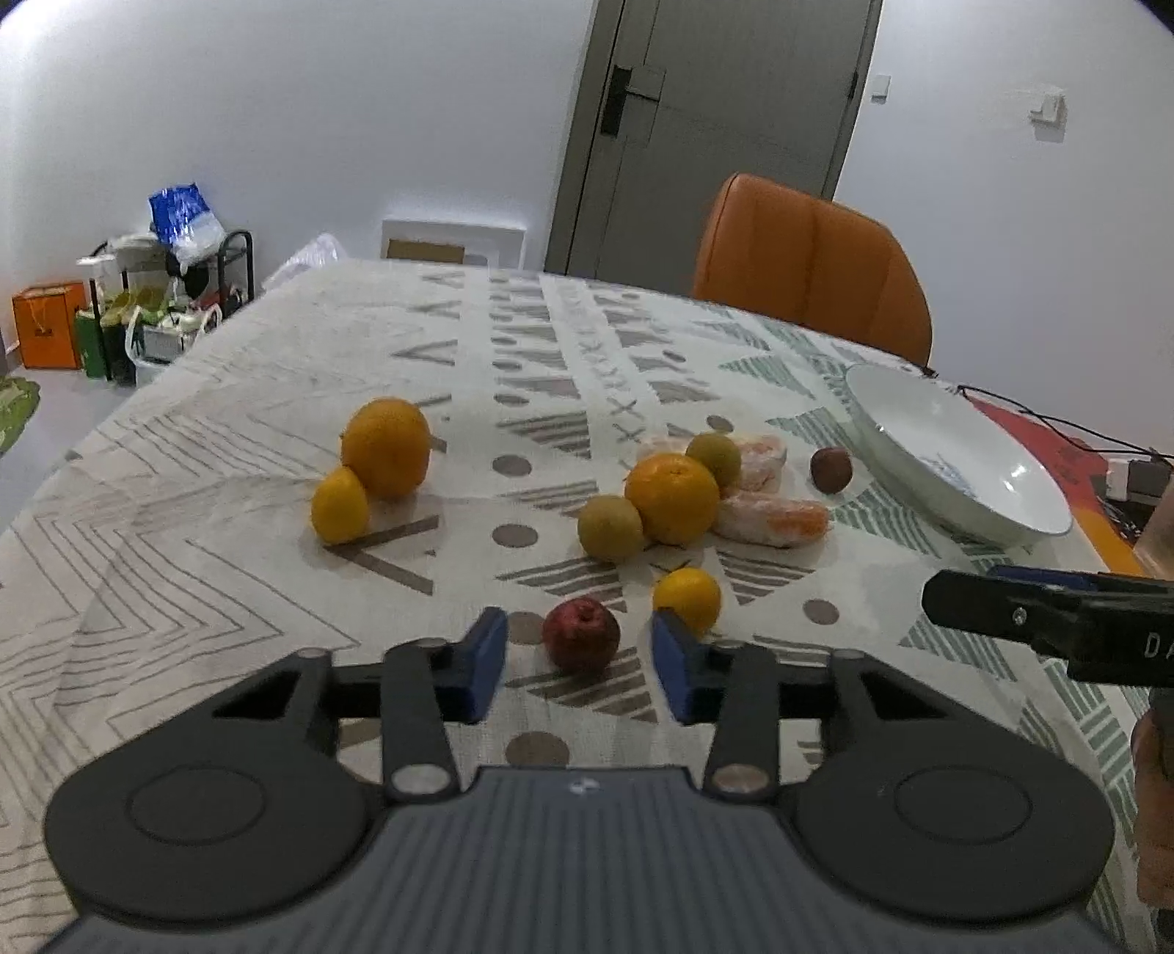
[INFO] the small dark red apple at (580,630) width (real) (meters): 0.025
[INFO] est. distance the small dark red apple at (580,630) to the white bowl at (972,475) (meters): 0.368
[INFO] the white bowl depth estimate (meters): 0.354
